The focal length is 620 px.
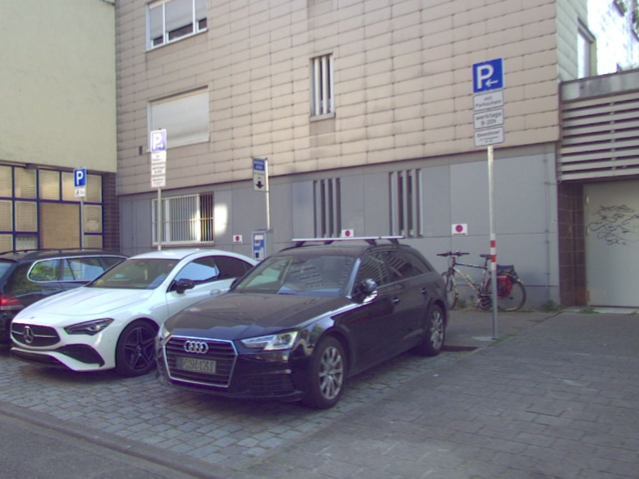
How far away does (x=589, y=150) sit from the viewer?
11.3 meters

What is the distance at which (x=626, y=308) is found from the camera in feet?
38.5

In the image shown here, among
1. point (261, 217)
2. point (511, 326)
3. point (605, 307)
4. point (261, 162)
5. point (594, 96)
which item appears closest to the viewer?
point (511, 326)

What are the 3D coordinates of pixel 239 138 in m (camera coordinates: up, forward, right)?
(2.43, 15.24, -2.01)

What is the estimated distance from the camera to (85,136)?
1698cm

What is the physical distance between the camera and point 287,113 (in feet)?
47.4

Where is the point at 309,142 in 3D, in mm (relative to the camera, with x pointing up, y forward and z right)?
(2140, 14122, -260)

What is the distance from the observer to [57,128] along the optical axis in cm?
1621

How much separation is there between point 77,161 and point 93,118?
1.37 m

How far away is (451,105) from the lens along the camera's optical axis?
12364mm

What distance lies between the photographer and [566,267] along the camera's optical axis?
11.8 m

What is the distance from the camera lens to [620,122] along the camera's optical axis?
11.0 meters

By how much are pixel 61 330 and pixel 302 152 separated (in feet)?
28.4

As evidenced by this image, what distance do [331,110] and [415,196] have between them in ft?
9.07

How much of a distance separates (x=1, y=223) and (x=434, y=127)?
427 inches

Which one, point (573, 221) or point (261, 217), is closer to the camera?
point (573, 221)

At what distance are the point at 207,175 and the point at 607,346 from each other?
10.4 meters

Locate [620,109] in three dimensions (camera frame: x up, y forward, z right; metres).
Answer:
(2.10, 11.09, 4.89)

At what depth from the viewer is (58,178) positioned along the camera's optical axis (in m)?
16.5

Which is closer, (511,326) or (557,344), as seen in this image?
(557,344)

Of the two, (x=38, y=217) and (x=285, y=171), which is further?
(x=38, y=217)

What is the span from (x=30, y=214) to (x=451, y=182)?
425 inches

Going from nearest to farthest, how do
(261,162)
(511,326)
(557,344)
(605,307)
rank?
(557,344), (511,326), (605,307), (261,162)
